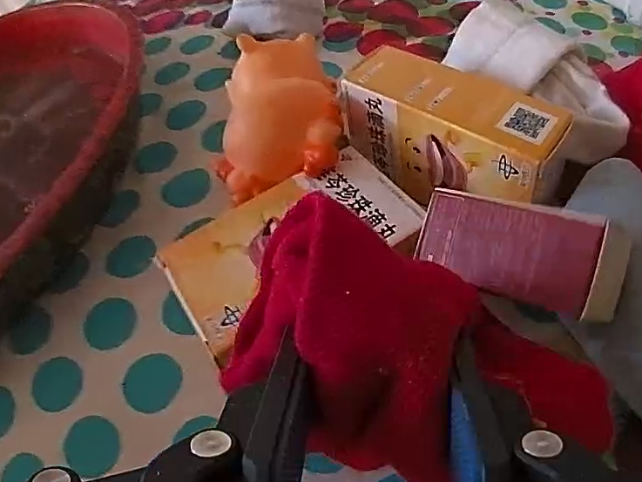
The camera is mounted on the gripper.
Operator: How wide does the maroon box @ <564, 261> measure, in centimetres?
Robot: Approximately 2.7 cm
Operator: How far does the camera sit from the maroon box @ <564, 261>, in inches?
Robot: Approximately 5.4 in
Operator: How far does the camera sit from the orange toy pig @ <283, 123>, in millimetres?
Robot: Approximately 201 mm
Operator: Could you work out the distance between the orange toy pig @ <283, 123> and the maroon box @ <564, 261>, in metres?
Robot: Approximately 0.116 m
